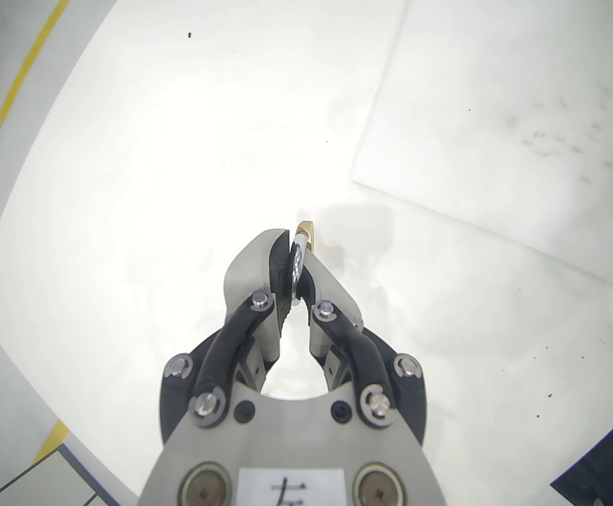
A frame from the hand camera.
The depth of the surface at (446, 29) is 0.147 meters.
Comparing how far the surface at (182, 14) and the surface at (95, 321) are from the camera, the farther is the surface at (95, 321).
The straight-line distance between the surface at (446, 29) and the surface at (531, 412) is 0.308 meters.
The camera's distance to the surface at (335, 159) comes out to 0.169 meters.
